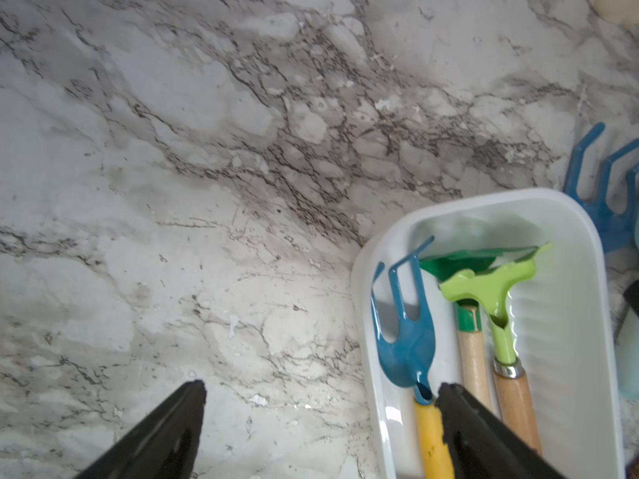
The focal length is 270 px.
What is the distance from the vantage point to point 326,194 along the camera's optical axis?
208 mm

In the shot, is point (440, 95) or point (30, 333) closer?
point (30, 333)

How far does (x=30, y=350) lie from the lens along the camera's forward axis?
17.7 centimetres

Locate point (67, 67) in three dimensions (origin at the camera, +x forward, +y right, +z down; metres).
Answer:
(0.178, -0.165, -0.105)

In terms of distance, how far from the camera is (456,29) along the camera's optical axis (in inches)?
8.81

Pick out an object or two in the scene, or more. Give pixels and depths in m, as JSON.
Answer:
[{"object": "white storage box", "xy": [581, 331], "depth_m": 0.189}, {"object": "blue hand rake", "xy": [406, 344], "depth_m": 0.192}]

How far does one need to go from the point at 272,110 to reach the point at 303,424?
0.226m

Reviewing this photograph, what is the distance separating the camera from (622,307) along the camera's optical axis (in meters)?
0.260

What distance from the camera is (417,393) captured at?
0.647 ft

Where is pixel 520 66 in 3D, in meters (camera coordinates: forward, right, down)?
(0.235, 0.175, -0.141)

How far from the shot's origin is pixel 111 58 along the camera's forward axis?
18.2 cm

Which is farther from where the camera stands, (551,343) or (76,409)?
(551,343)

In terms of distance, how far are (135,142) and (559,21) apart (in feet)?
1.193

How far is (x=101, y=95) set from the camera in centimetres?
18.1

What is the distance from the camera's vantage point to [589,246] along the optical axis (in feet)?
0.569

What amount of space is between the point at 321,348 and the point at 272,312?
47 mm

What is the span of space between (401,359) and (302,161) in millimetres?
152
